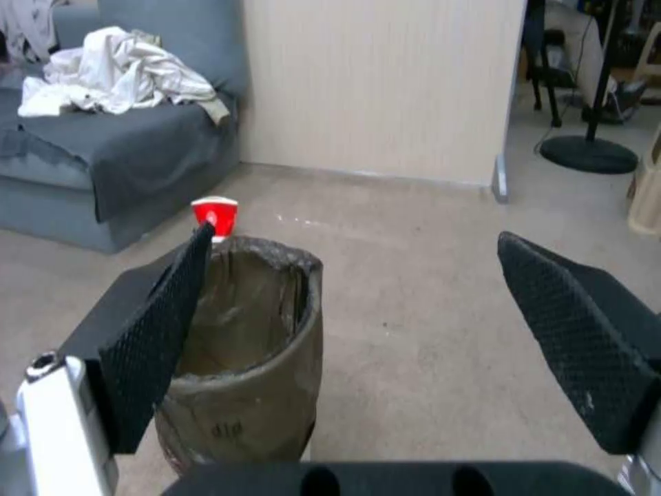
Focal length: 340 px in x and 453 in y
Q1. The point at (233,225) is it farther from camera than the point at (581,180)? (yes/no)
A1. No

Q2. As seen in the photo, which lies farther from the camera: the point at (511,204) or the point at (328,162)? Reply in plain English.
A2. Farther: the point at (328,162)

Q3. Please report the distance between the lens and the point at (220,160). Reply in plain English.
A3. That's 4.8 feet.

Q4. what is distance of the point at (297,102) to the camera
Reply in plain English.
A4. Its depth is about 4.9 feet.

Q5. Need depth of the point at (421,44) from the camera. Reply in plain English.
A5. I'd say 4.3 feet.

